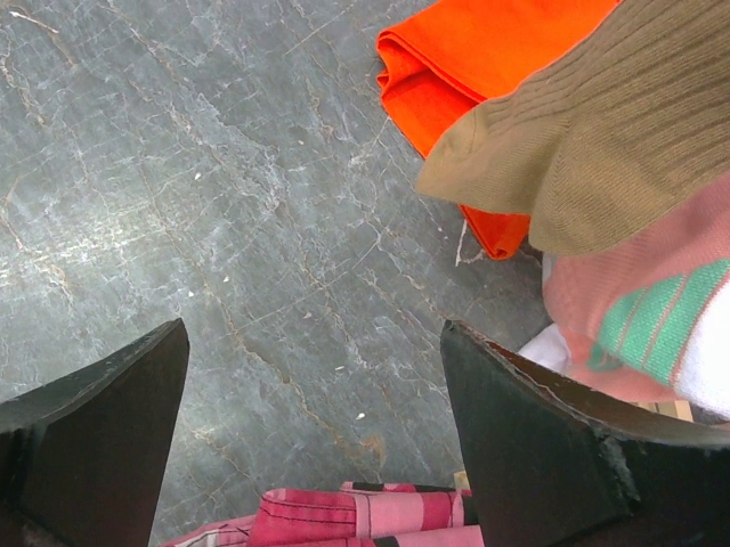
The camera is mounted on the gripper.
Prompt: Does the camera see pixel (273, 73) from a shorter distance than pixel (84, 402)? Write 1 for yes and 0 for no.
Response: 0

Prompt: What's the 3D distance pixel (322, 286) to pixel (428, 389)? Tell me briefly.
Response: approx 9.7 centimetres

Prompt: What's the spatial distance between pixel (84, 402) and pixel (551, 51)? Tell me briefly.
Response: I'd say 36.6 centimetres.

